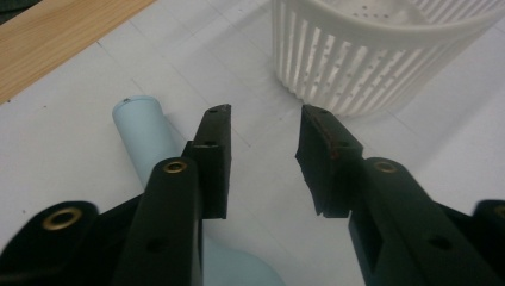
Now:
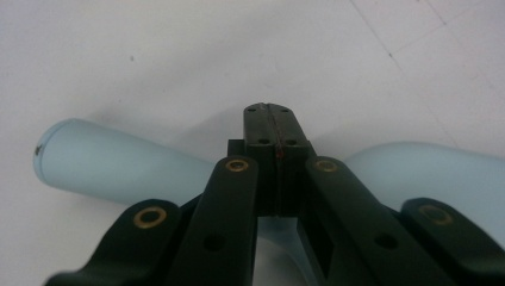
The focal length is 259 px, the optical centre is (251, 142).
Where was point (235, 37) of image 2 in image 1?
[102, 181]
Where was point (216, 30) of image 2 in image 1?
[88, 178]
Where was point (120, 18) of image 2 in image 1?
[13, 180]
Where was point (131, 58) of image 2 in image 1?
[21, 211]
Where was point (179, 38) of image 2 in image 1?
[60, 189]
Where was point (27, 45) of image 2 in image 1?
out of view
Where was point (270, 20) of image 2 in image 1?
[128, 164]
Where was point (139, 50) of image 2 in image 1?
[28, 203]
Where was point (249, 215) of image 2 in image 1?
on the gripper
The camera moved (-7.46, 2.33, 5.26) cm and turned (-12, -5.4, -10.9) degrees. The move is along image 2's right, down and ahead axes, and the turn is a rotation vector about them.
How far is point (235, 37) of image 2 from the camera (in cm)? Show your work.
In image 1: (102, 181)
Lens distortion: small
Corrected for the turn = (102, 181) rotated by (12, 5.4, 10.9) degrees = (133, 101)
Parallax in x = 133 - 235 = -102 px
Pixels from centre = 133 - 251 = -118 px
Depth = (focal length × move right - pixels from centre × move ahead) / parallax = (259 × (-7.46) - (-118) × 5.26) / (-102) = (-1932.14 - (-620.68)) / (-102) = -1311.46 / (-102) = 12.9 cm
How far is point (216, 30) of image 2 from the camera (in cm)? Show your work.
In image 1: (88, 178)
Lens distortion: small
Corrected for the turn = (88, 178) rotated by (12, 5.4, 10.9) degrees = (121, 96)
Parallax in x = 121 - 216 = -95 px
Pixels from centre = 121 - 251 = -130 px
Depth = (focal length × move right - pixels from centre × move ahead) / parallax = (259 × (-7.46) - (-130) × 5.26) / (-95) = (-1932.14 - (-683.8)) / (-95) = -1248.34 / (-95) = 13.1 cm
